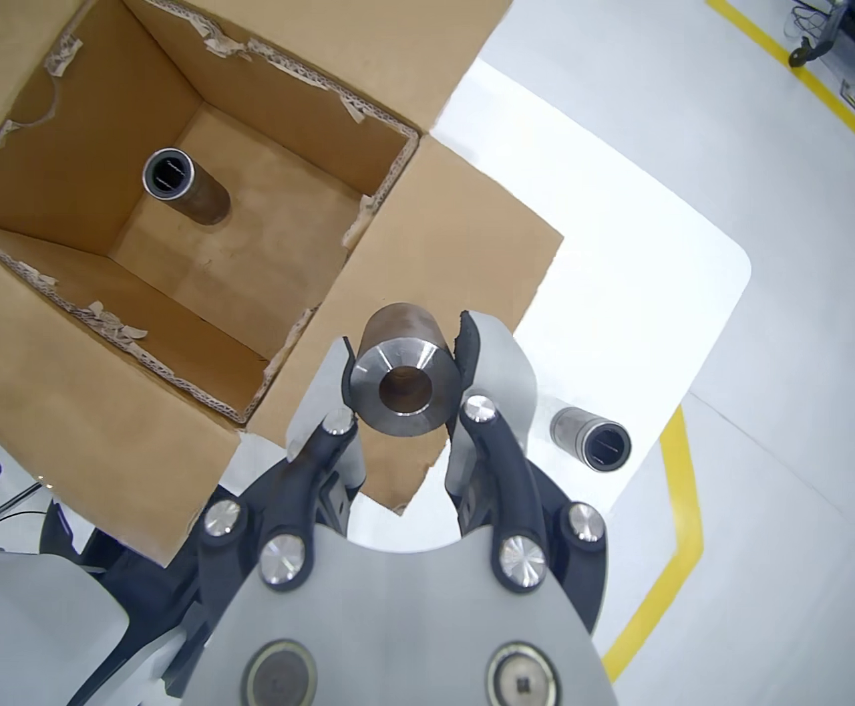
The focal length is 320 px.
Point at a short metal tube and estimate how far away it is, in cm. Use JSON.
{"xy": [589, 437], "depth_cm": 29.7}
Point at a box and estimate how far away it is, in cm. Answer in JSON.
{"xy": [155, 334], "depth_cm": 24.7}
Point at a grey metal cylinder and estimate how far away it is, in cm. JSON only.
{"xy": [174, 177], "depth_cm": 30.7}
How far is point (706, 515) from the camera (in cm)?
96.5
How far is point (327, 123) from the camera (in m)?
0.254
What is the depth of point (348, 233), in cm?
21.4
